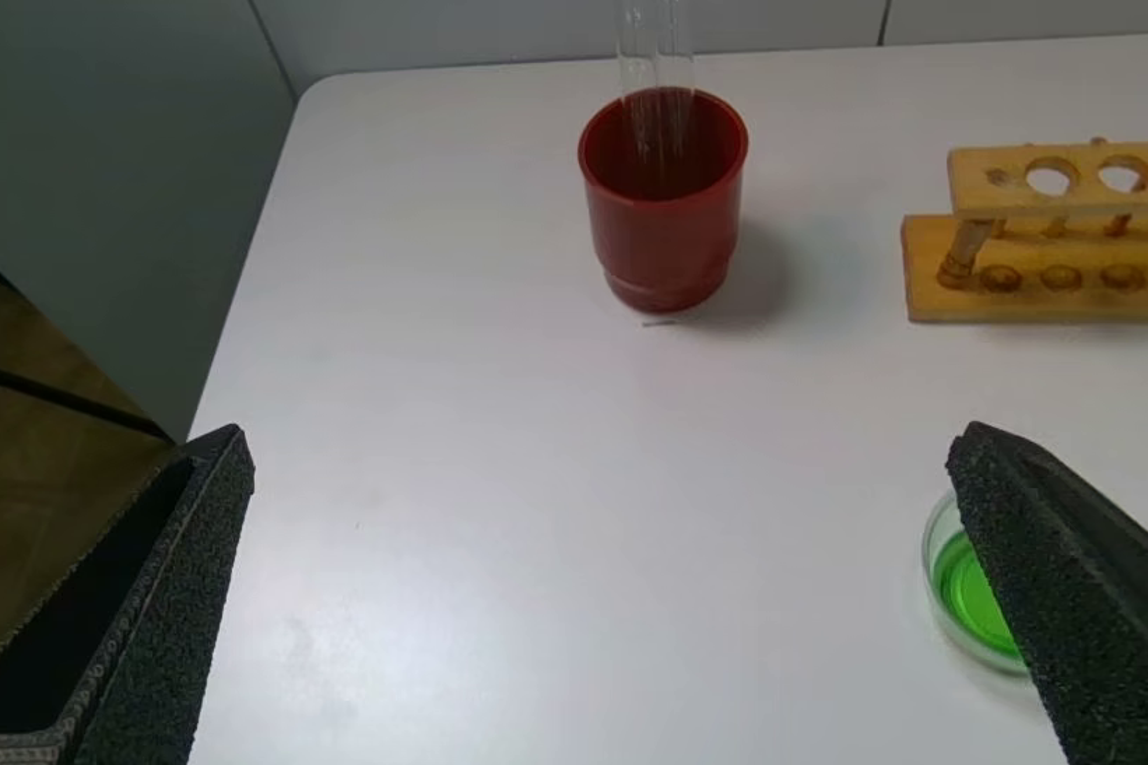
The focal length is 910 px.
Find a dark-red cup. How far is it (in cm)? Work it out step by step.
Pixel: (664, 206)
Endpoints: (587, 201), (738, 201)
Size in pixels = 738 − 587 = 151 px
Real size ≈ 7.2 cm
Distance from the camera = focal length × real size / size in pixels = 910 × 7.2 / 151 = 43.4 cm
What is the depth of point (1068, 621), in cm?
9.6
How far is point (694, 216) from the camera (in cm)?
42.9
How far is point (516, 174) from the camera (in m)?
0.574
